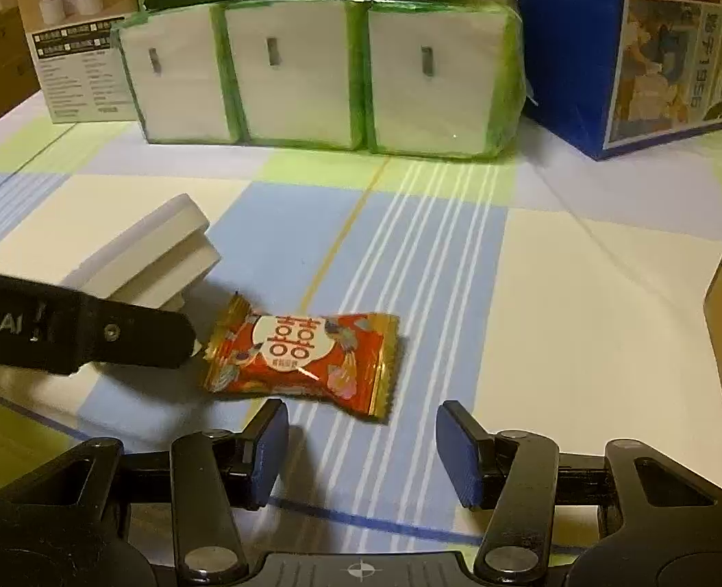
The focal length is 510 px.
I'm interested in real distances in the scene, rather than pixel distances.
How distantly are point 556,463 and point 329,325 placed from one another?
112mm

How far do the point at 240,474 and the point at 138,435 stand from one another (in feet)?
0.333

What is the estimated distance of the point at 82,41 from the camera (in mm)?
328

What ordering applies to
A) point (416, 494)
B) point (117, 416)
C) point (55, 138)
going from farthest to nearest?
point (55, 138), point (117, 416), point (416, 494)

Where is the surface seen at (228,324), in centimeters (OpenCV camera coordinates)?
(-5.1, 1.2, 19.1)

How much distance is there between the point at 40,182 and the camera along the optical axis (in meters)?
0.318

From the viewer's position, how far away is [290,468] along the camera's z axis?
16.3cm

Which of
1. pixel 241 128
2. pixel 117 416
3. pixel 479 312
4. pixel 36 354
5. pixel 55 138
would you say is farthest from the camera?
pixel 55 138

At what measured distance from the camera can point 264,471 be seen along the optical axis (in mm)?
103

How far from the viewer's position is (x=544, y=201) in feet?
0.863

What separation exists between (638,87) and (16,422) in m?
0.378

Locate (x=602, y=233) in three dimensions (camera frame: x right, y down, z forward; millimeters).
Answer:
(124, -31, 242)

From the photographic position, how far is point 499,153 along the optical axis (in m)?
0.301

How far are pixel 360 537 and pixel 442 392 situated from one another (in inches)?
2.41

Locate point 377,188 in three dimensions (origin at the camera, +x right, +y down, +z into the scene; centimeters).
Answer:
(0.9, -5.8, 27.9)

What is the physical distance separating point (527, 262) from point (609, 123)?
126mm

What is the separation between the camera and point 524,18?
0.975 feet

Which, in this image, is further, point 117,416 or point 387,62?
point 387,62

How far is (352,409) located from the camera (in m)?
0.171

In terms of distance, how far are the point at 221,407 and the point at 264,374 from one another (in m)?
0.022

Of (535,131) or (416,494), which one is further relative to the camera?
(535,131)

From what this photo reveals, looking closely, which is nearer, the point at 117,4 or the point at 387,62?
the point at 387,62

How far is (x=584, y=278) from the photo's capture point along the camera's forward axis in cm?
22.0
